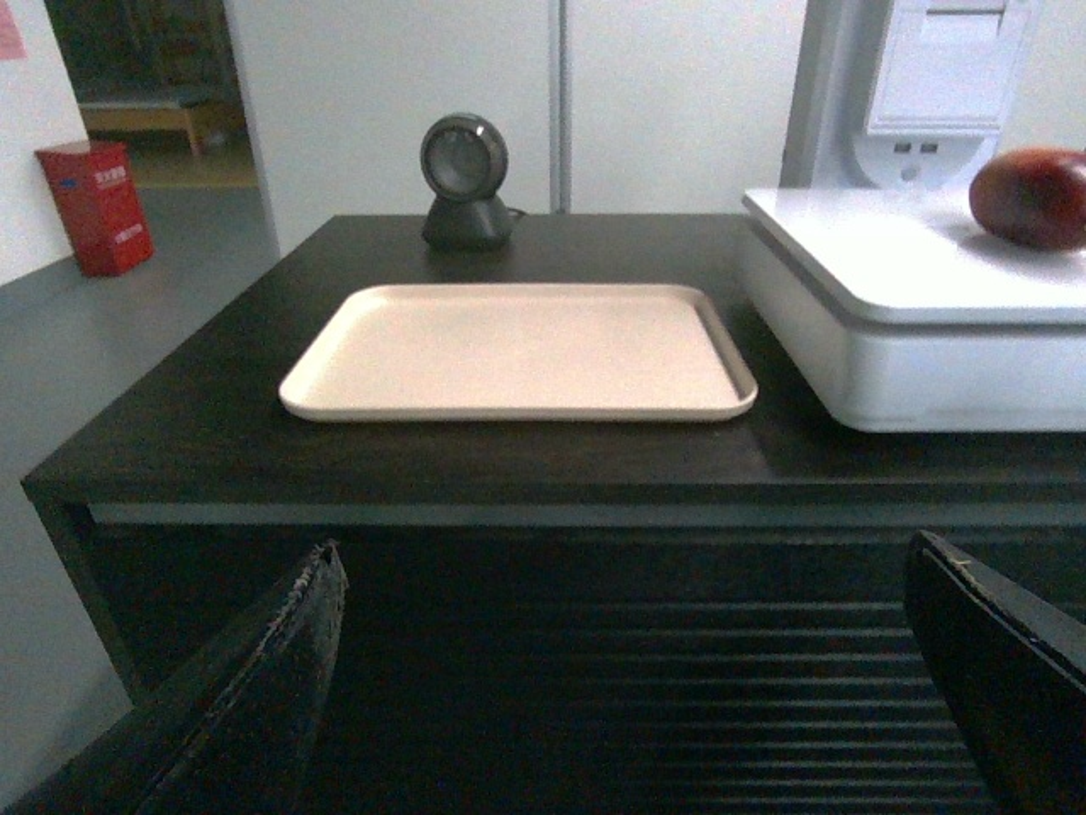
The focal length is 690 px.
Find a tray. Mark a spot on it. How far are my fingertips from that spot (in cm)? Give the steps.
Where the fingertips would meet: pixel (620, 577), depth ≈ 10.0 cm
Tray: pixel (620, 352), depth ≈ 49.6 cm
Ahead = object depth - fingertip depth = 49.6 - 10.0 = 39.6 cm
Right of the fingertips ≈ 3.4 cm
Down from the fingertips ≈ -7.4 cm
Distance = √(ahead² + right² + down²) = √(39.6² + 3.4² + (-7.4)²) = 40.4 cm
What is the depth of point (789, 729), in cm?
44.5
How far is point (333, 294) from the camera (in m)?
0.616
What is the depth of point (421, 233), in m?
0.738
